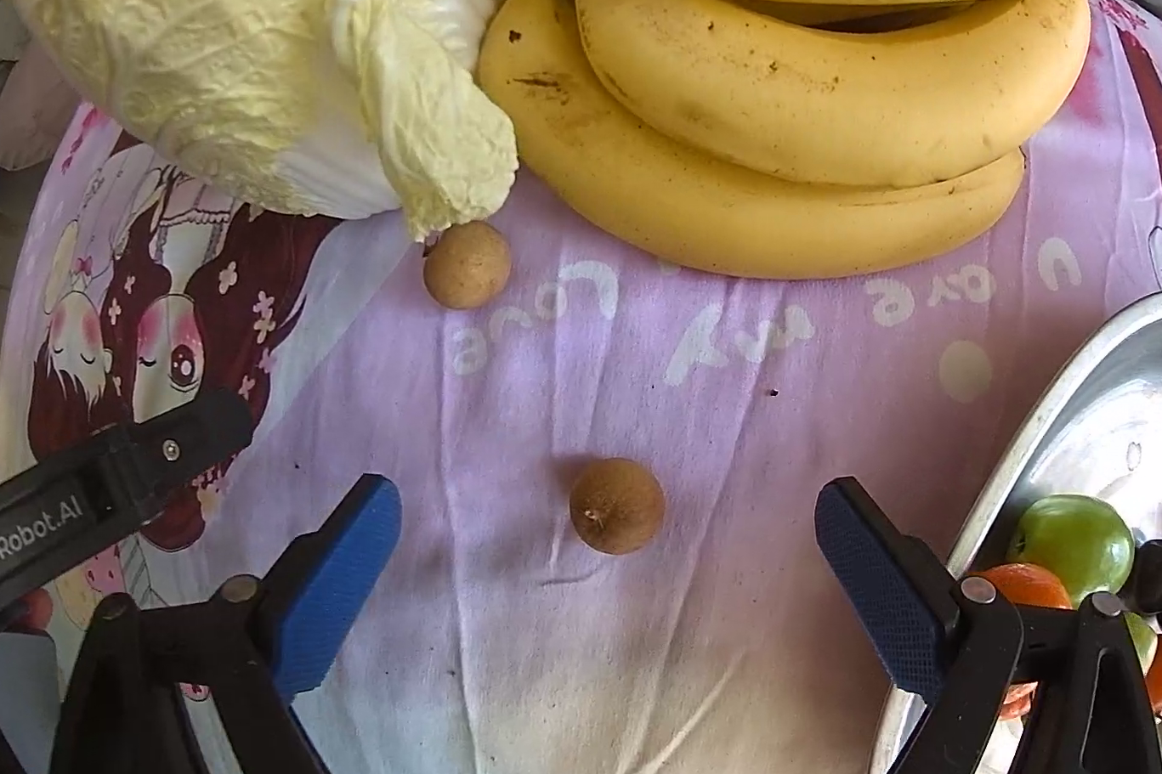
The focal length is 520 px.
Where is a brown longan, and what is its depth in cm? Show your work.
Position in the image: (615, 498)
Edge pixels: (569, 506), (665, 506)
Apparent size = 665 - 569 = 96 px
True size: about 2.9 cm
Distance = focal length * true size / apparent size = 520 * 2.9 / 96 = 15.7 cm
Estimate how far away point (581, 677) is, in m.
0.15
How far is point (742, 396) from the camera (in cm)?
16.1
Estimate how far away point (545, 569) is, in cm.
16.1
